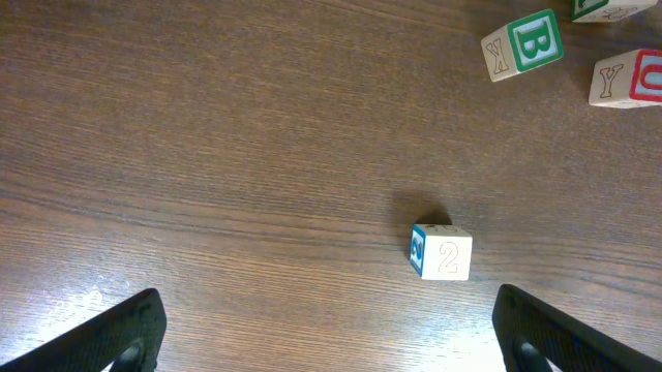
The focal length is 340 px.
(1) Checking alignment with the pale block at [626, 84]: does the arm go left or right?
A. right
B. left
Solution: A
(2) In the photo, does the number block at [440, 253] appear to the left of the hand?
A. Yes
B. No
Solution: B
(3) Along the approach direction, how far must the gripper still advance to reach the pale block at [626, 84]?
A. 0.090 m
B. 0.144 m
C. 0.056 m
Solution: B
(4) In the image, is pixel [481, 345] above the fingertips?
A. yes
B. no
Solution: B
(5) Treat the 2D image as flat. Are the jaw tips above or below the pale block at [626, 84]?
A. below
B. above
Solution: A
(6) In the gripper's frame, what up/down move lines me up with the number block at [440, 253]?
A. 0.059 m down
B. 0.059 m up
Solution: A
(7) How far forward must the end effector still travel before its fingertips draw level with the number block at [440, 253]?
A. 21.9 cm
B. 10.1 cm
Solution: B
